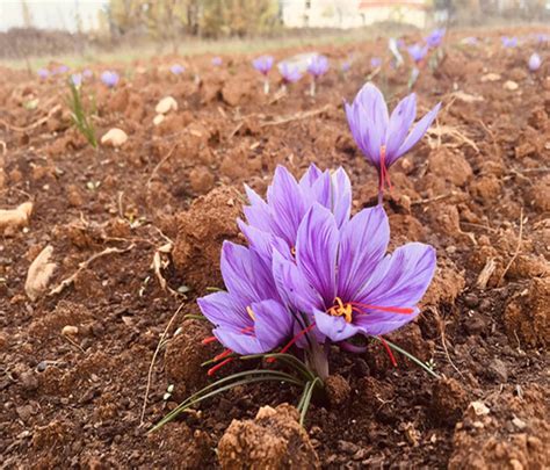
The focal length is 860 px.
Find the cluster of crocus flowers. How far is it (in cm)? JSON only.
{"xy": [312, 274], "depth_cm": 37.9}
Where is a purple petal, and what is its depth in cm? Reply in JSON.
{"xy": [318, 251], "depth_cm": 37.7}
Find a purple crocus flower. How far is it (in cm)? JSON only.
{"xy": [353, 275], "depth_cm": 39.0}
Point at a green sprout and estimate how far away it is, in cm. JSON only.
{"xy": [81, 114], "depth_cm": 95.0}
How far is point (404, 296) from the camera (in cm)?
37.8
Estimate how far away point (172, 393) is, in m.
0.468
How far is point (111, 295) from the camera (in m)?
0.596
